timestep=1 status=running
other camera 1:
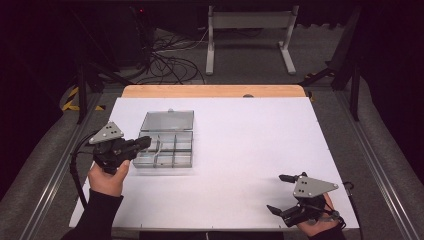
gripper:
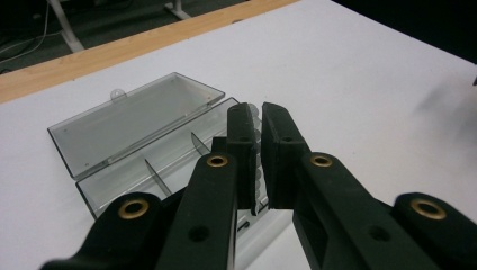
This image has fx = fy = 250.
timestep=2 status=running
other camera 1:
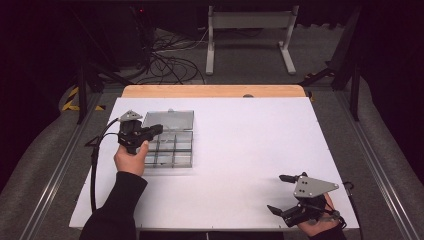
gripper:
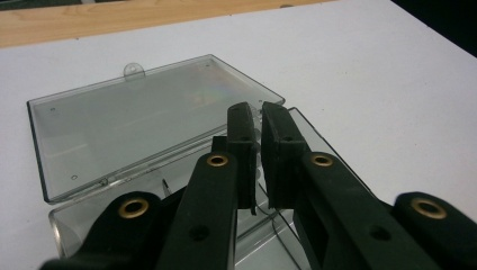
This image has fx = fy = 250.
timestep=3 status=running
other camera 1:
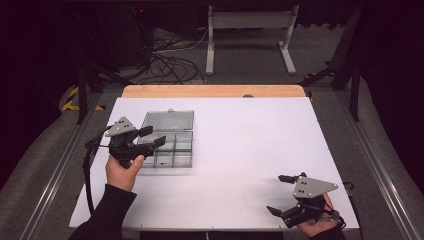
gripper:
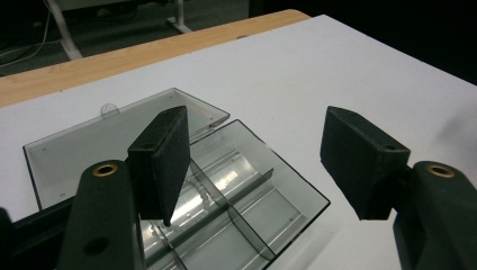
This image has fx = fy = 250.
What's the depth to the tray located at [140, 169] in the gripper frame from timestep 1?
26.1 centimeters
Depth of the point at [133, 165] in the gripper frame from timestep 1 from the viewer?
25.0 centimeters
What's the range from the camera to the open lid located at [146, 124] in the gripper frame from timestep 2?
21.6 centimeters
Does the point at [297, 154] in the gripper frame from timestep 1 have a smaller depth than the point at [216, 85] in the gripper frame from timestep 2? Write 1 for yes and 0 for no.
1
